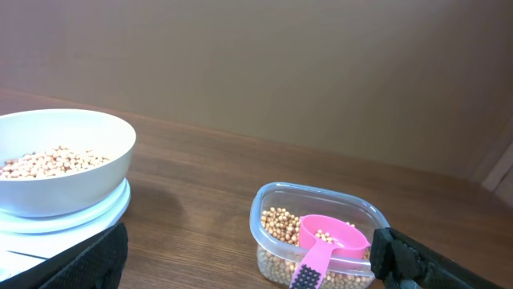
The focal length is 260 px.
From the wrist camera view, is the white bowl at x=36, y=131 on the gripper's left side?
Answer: Yes
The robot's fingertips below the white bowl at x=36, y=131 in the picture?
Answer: Yes
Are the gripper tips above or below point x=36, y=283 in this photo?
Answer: Above
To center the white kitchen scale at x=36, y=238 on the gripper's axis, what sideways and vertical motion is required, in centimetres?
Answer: 22.1 centimetres left, 12.4 centimetres down
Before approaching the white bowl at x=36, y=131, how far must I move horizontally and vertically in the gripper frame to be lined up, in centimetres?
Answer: 28.6 centimetres left, 5.3 centimetres down
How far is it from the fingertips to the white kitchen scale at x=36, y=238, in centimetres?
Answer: 28.3 centimetres
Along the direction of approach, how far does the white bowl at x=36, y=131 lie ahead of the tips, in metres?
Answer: 0.239 metres
